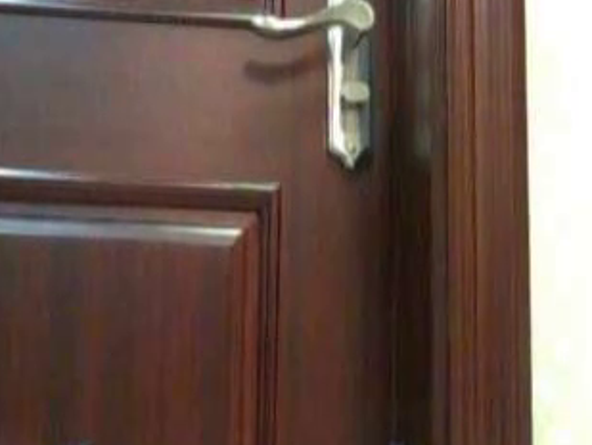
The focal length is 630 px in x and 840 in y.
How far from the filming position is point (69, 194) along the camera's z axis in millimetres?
583

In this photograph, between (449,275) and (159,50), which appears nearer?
(449,275)

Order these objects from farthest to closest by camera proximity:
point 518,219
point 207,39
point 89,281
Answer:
point 207,39, point 89,281, point 518,219

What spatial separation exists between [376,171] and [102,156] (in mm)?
272

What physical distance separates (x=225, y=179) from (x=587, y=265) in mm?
325

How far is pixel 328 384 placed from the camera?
61.1cm

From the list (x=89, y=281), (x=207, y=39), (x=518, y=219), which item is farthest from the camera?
(x=207, y=39)

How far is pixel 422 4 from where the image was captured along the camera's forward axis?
0.601 metres

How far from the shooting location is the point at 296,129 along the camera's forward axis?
2.081ft

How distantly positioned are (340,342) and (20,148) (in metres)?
0.343

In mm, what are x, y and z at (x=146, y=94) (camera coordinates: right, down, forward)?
(-148, -95, 609)

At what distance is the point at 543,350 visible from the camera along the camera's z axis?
54.9 centimetres

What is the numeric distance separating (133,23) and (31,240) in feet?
0.624

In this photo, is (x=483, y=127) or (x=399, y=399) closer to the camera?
(x=483, y=127)

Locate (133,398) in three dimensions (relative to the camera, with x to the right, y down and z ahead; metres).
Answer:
(-0.155, 0.125, 0.576)

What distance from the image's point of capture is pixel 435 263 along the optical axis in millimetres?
550

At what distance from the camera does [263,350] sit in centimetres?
60.4

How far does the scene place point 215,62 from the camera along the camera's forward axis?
0.626 meters

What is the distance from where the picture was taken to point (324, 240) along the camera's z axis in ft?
2.057

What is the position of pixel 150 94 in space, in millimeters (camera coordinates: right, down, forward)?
(-145, -95, 609)

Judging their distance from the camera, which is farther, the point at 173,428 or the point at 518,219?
the point at 173,428

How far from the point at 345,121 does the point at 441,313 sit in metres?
0.177

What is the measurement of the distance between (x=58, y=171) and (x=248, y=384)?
9.47 inches
